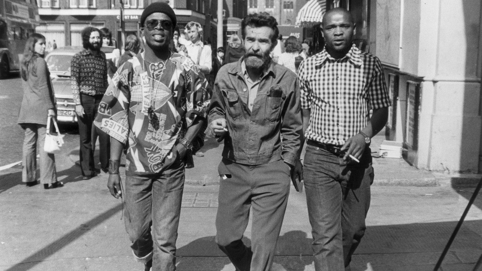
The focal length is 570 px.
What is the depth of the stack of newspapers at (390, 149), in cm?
870.3
